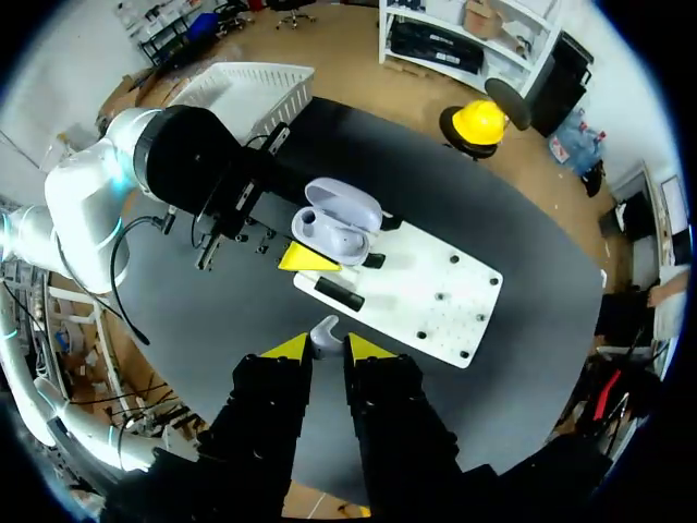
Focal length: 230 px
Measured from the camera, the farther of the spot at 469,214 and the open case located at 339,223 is the spot at 469,214.
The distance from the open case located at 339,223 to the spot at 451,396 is 13 inches.
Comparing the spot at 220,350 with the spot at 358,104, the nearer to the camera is the spot at 220,350.
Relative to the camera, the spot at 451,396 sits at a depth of 11 inches.
